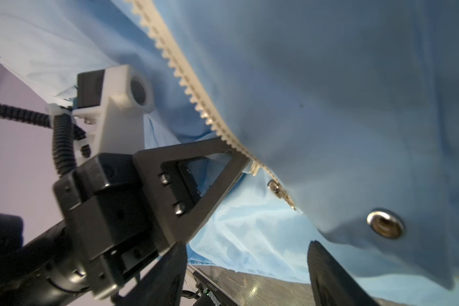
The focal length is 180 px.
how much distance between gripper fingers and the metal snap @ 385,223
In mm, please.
Approximately 65 millimetres.
